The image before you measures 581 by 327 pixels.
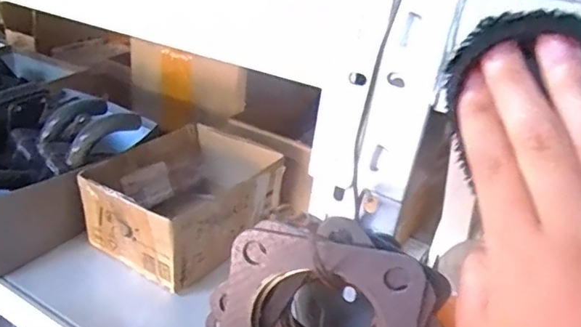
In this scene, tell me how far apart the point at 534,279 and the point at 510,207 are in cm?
2.7

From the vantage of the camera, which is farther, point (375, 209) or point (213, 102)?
point (213, 102)

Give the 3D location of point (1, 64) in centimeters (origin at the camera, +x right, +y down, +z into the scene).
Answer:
(-42.1, -14.3, 77.8)

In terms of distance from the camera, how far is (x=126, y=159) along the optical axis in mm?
663

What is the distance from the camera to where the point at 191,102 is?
842 mm

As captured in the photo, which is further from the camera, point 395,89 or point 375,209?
point 375,209

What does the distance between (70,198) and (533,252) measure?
54.9cm

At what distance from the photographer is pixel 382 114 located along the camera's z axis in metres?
0.271

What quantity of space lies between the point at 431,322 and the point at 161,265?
0.412m

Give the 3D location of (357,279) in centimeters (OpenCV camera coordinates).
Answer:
(2.8, 5.1, 24.0)

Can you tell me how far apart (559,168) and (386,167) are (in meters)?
0.084

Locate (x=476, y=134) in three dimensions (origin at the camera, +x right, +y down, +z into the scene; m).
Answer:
(0.071, -0.010, 0.229)

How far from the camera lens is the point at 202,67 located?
0.838m

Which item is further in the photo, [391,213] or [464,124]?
[391,213]

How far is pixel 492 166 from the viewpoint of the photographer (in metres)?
0.221

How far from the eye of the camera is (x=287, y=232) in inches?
9.76

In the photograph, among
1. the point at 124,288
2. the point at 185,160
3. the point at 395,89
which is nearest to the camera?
the point at 395,89

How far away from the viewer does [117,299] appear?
0.595 m

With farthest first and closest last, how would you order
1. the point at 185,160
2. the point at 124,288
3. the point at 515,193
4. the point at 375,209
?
the point at 185,160, the point at 124,288, the point at 375,209, the point at 515,193

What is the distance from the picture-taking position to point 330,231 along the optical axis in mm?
249

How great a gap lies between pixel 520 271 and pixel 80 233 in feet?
1.887

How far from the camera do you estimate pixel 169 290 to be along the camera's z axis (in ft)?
1.963

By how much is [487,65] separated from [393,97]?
47mm
